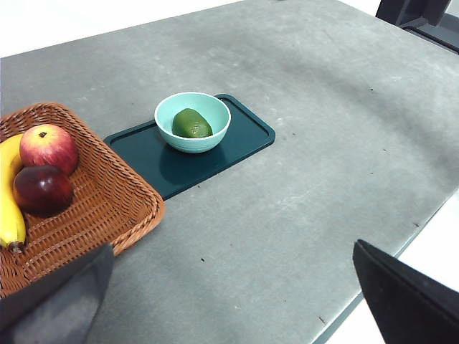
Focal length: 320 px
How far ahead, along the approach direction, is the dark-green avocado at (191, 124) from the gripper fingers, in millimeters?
Around 418 mm
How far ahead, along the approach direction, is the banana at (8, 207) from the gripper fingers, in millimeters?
Around 248 mm
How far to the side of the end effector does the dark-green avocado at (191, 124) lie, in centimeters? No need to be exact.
Left: 7 cm
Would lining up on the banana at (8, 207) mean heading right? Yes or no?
No
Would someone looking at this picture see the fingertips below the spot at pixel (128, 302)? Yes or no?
No
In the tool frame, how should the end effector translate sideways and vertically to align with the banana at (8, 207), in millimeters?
Left: 272 mm / down: 106 mm
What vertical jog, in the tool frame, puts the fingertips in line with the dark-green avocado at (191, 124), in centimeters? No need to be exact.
Down: 4 cm
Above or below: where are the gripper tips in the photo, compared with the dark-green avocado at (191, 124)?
Below
